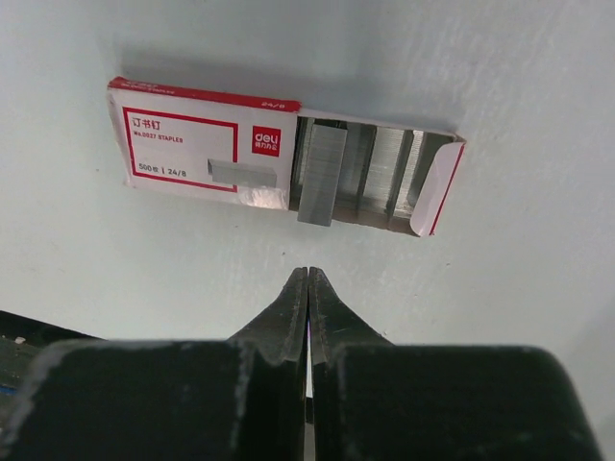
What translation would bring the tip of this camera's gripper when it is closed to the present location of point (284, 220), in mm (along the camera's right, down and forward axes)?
(-10, -22, 11)

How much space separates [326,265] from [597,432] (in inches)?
7.24

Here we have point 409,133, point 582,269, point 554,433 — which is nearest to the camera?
point 554,433

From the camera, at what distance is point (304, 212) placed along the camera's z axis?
14.3cm

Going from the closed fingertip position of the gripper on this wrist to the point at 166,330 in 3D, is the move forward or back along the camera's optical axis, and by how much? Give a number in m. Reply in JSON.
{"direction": "forward", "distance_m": 0.067}

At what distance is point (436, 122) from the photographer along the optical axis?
0.425 ft

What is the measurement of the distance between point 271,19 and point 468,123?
74 mm

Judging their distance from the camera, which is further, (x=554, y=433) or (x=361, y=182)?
(x=361, y=182)

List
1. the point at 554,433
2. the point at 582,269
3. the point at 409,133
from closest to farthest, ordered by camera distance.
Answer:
the point at 554,433, the point at 409,133, the point at 582,269

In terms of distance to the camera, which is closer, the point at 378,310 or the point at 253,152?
the point at 253,152

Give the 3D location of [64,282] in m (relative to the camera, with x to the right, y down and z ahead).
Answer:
(-0.137, 0.027, 0.206)

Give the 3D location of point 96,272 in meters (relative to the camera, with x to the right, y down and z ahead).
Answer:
(-0.114, 0.021, 0.197)

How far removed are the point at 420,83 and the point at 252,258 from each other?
0.102m

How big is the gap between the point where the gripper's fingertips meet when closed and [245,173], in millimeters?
47

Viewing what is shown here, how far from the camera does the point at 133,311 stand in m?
0.211

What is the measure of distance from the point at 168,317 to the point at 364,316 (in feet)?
0.356

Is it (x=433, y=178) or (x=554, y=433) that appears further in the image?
(x=433, y=178)

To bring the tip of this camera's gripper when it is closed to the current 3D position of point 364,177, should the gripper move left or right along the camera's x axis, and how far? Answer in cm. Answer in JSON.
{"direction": "right", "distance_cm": 2.1}

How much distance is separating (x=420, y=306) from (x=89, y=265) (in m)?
0.169

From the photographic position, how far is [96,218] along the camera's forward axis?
176mm

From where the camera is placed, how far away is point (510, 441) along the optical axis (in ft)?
0.095

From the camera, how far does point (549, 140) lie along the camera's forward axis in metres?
0.127

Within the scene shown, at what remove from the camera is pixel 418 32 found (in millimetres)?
116

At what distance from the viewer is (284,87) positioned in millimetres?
131

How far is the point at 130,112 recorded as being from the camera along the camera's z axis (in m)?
0.132

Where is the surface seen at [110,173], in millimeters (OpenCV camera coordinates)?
(-87, -26, 161)

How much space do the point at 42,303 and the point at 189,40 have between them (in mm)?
184
